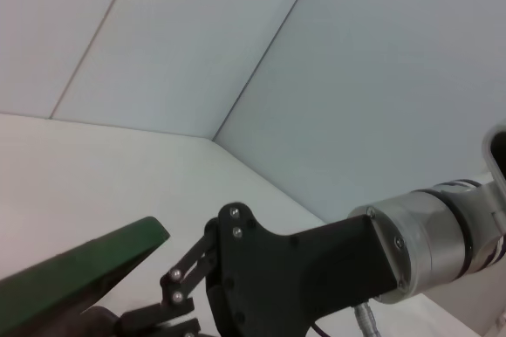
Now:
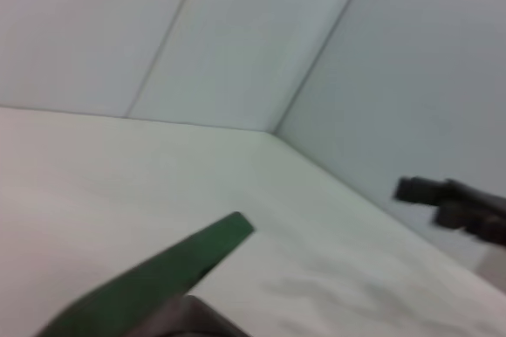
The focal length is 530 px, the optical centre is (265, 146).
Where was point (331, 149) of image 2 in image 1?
[270, 156]
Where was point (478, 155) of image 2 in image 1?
[410, 164]
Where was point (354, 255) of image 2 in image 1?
hidden
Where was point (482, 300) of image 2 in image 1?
[412, 307]
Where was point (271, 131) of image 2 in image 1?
[211, 137]
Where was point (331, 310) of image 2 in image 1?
hidden
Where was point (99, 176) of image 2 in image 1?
[12, 180]
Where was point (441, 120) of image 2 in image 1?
[376, 129]
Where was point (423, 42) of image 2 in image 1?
[360, 52]
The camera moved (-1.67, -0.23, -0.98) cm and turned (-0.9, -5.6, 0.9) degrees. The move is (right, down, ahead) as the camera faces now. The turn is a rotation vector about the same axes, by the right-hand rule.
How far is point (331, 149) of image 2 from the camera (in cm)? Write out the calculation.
Same point in image 1: (270, 156)
Lens distortion: small
Without the rotation = (270, 156) rotated by (0.9, 5.6, -0.9) degrees = (322, 147)
Disparity in x = 322 − 331 = -9 px, too small to triangulate
Depth ≈ 87.8 cm
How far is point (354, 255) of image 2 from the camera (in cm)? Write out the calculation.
Same point in image 1: hidden, so can't triangulate
Depth ≈ 59.9 cm
